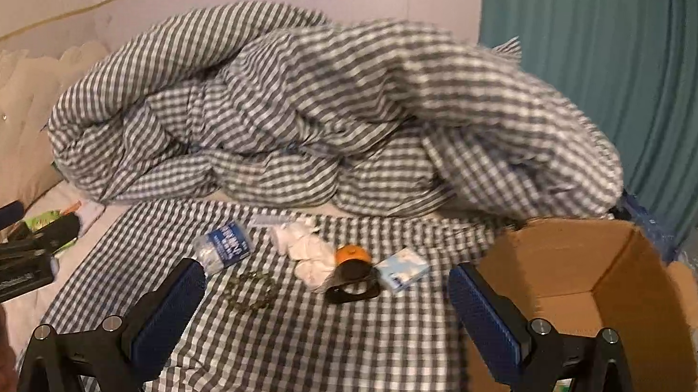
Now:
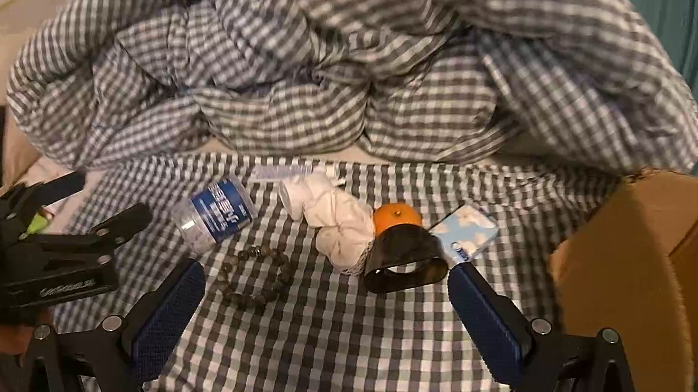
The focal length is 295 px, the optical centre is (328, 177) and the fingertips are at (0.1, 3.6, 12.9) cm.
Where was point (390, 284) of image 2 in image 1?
[345, 300]
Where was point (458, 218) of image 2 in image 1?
[397, 257]
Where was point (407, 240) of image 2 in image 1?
[357, 271]
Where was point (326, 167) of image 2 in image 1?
[305, 218]
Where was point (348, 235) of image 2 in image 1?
[317, 265]
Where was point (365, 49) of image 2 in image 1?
[336, 133]
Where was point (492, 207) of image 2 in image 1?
[427, 250]
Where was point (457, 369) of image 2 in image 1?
[389, 359]
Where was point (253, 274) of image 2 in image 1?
[250, 290]
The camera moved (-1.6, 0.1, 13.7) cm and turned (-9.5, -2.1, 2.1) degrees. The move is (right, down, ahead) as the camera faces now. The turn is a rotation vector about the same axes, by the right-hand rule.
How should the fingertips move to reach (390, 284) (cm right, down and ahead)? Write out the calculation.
Same point in image 1: (345, 300)
Lens distortion: too large to triangulate
Estimated depth ≈ 25.0 cm
Right of the camera ≈ 5.6 cm
Down from the camera ≈ 9.7 cm
Offset = (right, down, depth) - fingertips = (5.6, 9.7, 25.0) - (0.1, 3.6, 12.9) = (5.5, 6.1, 12.1) cm
Would closing now pinch that exact spot? no
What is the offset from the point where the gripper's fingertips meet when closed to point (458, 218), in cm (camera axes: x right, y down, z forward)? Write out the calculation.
Same point in image 1: (397, 257)
Lens distortion: too large to triangulate
Estimated depth ≈ 29.3 cm
Right of the camera ≈ 14.0 cm
Down from the camera ≈ 4.5 cm
Offset = (right, down, depth) - fingertips = (14.0, 4.5, 29.3) - (0.1, 3.6, 12.9) = (13.9, 0.9, 16.4) cm
Would closing now pinch that exact spot? no
